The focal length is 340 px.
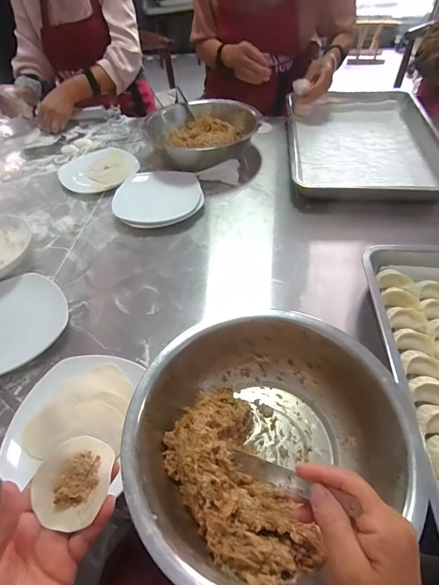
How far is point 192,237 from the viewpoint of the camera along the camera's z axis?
25.62 inches

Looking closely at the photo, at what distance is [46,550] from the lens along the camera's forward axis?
0.870 ft

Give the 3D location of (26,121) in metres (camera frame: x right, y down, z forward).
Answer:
(-0.567, -0.502, 0.987)

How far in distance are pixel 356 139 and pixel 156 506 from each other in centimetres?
90.7

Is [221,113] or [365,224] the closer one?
[365,224]

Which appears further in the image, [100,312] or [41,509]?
[100,312]

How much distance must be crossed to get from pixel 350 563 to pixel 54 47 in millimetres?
1370

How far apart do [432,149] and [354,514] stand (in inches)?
32.68

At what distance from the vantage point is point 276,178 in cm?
78.2

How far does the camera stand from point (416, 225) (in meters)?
0.66

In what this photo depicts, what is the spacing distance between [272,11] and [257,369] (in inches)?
40.62

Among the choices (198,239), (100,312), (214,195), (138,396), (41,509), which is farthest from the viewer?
(214,195)

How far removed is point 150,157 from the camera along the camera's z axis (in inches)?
34.09

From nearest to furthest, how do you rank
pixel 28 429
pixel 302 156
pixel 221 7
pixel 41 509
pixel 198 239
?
pixel 41 509
pixel 28 429
pixel 198 239
pixel 302 156
pixel 221 7

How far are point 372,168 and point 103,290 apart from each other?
651mm

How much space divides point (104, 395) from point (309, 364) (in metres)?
0.27

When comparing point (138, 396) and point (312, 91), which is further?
point (312, 91)

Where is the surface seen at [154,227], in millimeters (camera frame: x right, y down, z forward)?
(-130, -130, 676)

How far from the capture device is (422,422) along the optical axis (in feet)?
1.28

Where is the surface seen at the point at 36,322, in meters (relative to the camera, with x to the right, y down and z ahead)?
(-0.280, 0.046, 0.515)

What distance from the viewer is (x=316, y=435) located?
40.7 cm

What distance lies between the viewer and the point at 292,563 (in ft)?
0.98

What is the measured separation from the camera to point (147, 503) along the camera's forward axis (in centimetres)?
30.3
